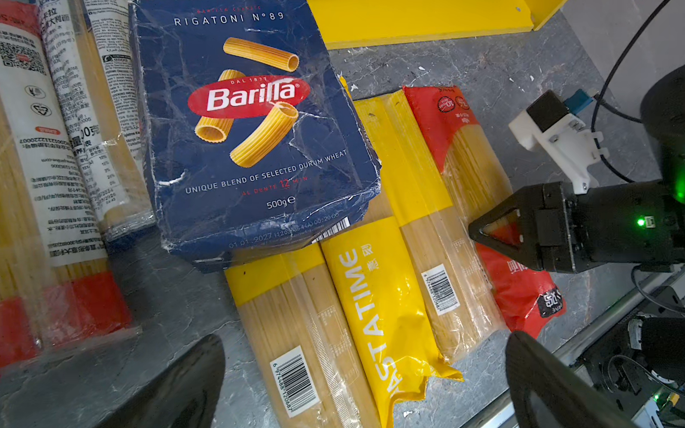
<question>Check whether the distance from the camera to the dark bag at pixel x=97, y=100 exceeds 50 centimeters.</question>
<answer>no</answer>
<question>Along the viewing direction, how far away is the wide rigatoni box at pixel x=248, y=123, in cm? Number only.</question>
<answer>21.4</answer>
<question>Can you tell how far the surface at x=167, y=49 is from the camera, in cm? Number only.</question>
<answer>22.3</answer>
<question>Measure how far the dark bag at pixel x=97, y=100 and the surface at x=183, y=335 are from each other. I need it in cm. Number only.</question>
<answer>18.9</answer>
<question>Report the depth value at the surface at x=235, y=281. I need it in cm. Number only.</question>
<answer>24.5</answer>
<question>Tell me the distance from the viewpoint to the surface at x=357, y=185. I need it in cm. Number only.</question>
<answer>20.1</answer>
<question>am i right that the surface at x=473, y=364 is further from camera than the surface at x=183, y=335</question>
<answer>yes</answer>
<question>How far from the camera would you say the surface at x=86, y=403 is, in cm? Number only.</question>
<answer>22.7</answer>
